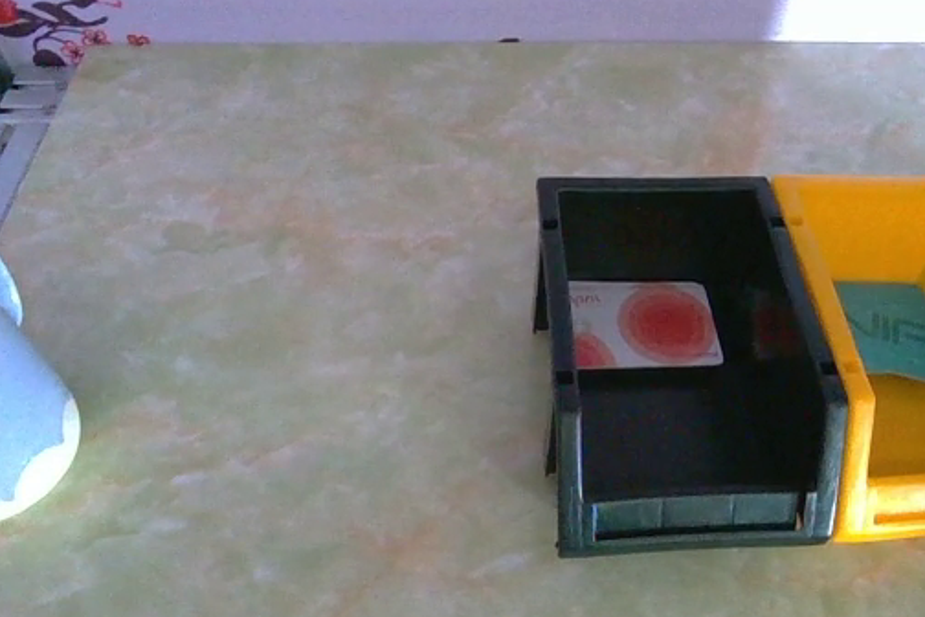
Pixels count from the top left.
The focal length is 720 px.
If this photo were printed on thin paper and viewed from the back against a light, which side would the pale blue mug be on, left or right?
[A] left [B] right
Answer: B
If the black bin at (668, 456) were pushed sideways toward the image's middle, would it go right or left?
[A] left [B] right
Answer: A
